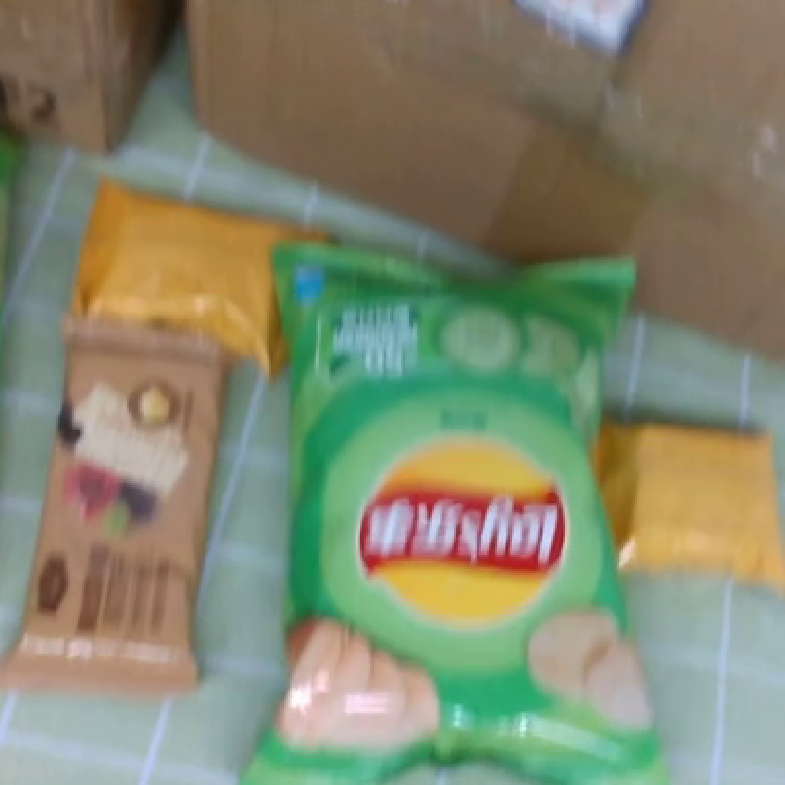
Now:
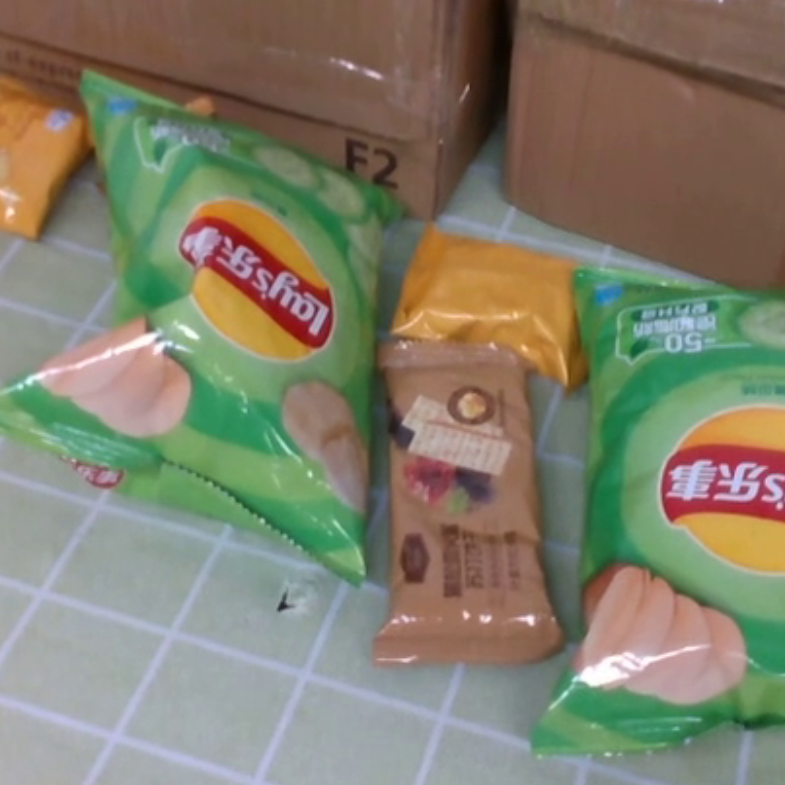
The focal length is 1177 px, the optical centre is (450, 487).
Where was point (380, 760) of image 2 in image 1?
out of view
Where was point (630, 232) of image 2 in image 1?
[337, 176]
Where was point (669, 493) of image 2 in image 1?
[367, 539]
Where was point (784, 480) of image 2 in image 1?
[479, 522]
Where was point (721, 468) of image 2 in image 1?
[419, 510]
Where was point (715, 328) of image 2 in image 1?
[417, 342]
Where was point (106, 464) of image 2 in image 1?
out of view
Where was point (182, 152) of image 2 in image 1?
out of view
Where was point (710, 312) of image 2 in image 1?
[411, 321]
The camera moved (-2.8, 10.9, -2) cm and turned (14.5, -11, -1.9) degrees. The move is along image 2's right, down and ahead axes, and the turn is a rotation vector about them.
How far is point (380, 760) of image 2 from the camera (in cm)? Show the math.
Match in image 1: out of view, so can't triangulate
Depth by eye ≈ 37.2 cm
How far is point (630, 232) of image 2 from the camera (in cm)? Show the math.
Match in image 1: (337, 176)
Lens distortion: small
Without the rotation = (337, 176) rotated by (-14.5, 11, 1.9) degrees = (570, 482)
Disparity in y = 482 - 232 = 250 px
Pixels from centre = 482 - 487 = -5 px
Depth = (focal length × move down - pixels from centre × move ahead) / disparity = (1177 × 10.9 - (-5) × (-2)) / 250 = (12829.3 - 10) / 250 = 12819.3 / 250 = 51.3 cm
